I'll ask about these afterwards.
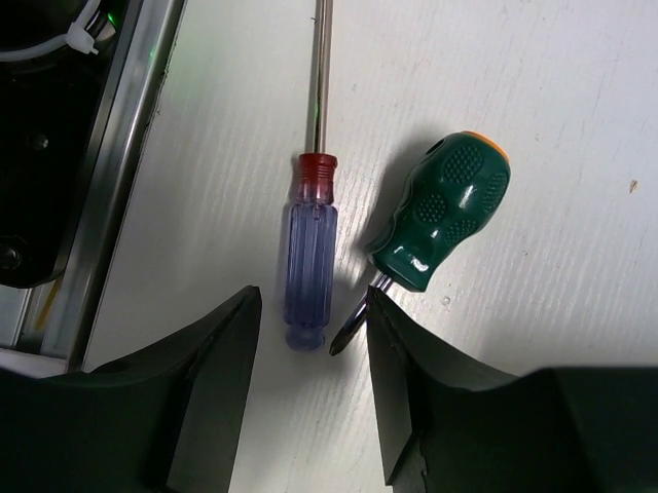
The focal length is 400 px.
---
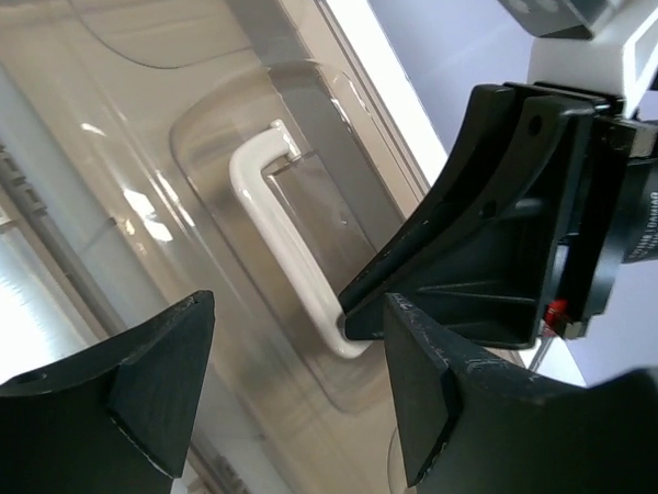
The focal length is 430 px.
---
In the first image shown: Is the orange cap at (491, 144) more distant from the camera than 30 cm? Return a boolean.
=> False
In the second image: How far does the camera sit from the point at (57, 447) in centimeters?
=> Around 5.9 cm
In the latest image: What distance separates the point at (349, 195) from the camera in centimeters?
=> Around 23.7 cm
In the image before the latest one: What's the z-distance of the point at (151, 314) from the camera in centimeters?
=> Around 15.0 cm
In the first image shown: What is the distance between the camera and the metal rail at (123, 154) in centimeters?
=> Around 14.4 cm
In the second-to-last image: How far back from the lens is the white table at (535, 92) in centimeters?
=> Around 17.1 cm
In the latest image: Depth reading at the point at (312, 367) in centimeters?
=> Around 21.3 cm
